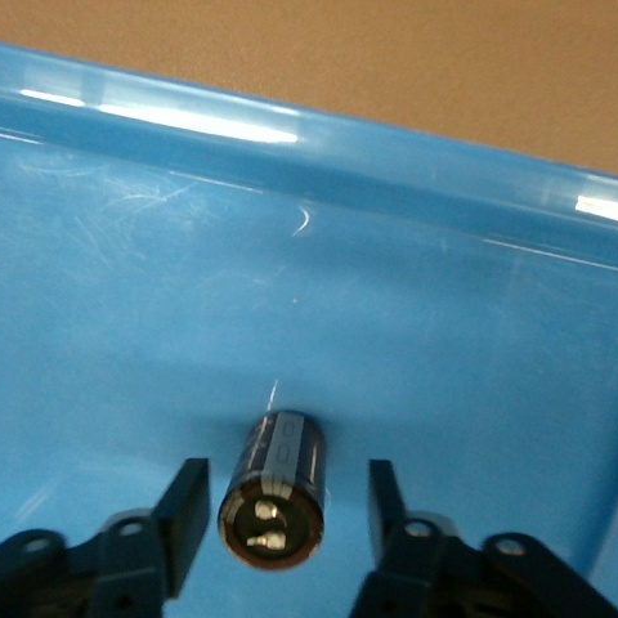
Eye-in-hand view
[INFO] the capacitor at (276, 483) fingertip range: 0.033m.
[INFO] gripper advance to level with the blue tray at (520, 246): 0.007m.
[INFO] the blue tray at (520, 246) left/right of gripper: Right.
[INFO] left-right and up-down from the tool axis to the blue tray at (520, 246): 0.077m to the right; 0.084m up.
